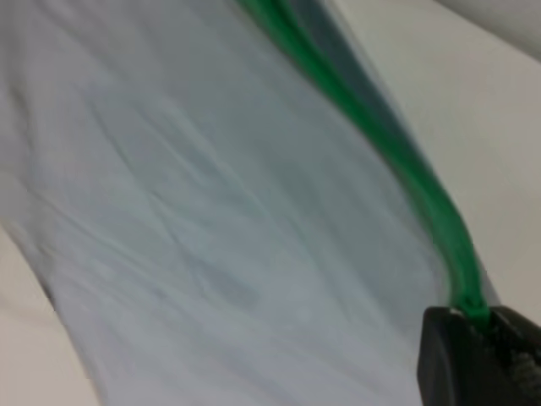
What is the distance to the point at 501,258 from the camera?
23.9 cm

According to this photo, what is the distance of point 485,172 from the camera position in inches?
10.33

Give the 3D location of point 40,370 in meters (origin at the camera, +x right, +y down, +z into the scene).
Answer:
(-0.119, 0.086, 0.275)

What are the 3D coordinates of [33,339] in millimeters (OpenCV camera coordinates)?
(-128, 73, 286)

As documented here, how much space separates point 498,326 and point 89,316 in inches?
8.96

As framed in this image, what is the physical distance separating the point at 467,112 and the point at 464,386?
0.215 metres

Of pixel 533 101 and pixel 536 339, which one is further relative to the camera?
pixel 533 101

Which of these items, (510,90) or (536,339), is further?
(510,90)

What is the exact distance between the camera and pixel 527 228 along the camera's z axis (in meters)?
0.243

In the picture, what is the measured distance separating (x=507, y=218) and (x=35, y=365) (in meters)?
0.253

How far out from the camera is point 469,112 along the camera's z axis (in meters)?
0.277

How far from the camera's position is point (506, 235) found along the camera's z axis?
0.244 meters

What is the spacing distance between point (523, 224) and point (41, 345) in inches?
10.07

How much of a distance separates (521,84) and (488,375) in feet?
0.736

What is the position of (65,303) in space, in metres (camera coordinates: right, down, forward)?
(-0.113, 0.054, 0.293)

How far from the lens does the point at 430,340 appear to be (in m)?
0.115

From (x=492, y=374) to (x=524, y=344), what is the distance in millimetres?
16

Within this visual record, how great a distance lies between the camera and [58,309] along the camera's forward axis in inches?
11.54

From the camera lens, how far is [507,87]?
0.278 meters

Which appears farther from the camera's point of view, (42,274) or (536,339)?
(42,274)

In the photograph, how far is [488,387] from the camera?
0.301 ft
